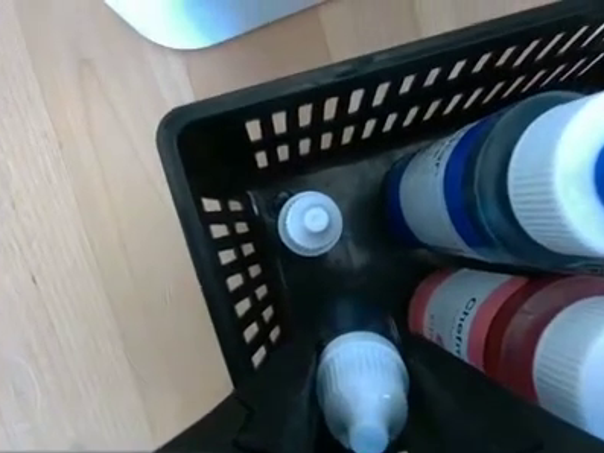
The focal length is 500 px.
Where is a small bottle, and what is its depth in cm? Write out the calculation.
Position in the image: (577, 177)
Edges: (588, 97), (603, 256)
Span in the image = sqrt((603 - 588)^2 + (256 - 97)^2) = 160 px
Physical span ≈ 2.5 cm
Distance = focal length * physical span / span in the image = 500 * 2.5 / 160 = 7.8 cm
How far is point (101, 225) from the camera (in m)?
0.165
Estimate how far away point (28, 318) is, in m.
0.165
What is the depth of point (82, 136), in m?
0.162
